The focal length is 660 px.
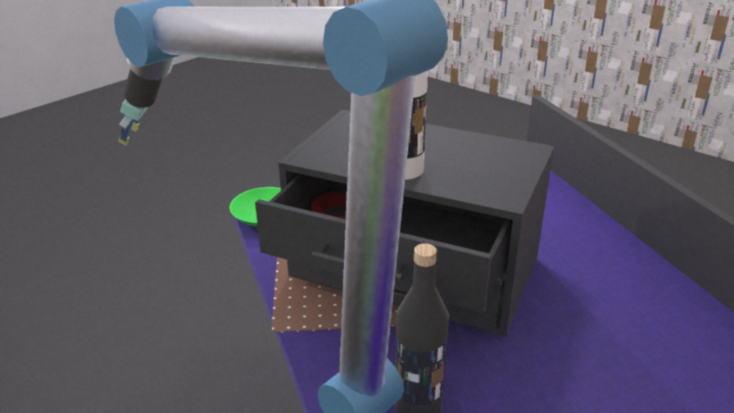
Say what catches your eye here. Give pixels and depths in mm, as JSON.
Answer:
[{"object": "bottle", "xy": [422, 338], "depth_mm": 930}]

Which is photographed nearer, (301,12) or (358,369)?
(301,12)

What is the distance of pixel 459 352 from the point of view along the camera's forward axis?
1.152 metres

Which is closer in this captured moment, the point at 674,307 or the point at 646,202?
the point at 674,307

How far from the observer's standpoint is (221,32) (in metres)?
0.761

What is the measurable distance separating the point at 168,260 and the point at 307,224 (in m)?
1.652

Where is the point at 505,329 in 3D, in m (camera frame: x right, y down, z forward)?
(0.246, 0.217, 1.172)

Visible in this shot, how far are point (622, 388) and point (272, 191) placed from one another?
881mm

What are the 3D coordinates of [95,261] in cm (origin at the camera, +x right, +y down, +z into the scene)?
(-106.4, 21.7, 258.7)

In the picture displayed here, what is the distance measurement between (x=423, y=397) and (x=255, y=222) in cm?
61.7

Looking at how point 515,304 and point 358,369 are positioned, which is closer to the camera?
point 358,369

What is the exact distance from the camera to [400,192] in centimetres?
70.5

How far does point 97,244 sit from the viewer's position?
2.688m

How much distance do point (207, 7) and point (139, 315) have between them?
1728 mm

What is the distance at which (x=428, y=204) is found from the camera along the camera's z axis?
1.296 meters

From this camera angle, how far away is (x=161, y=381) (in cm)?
204.6

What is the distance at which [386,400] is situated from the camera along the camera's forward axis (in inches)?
35.13

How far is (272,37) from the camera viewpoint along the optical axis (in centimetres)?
69.8
